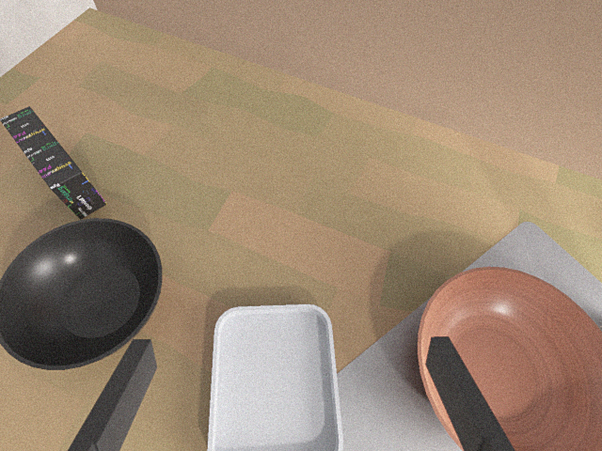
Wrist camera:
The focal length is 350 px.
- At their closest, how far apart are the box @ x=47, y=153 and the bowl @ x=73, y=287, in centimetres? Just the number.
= 3.0
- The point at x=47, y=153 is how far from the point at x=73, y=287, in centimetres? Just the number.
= 12.8
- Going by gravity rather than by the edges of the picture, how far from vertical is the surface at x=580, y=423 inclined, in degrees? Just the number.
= 43
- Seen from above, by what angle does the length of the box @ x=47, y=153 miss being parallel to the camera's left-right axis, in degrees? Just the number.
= 47
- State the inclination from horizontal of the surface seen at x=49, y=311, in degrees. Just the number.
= 37
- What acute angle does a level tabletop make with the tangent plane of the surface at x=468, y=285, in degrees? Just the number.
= 55
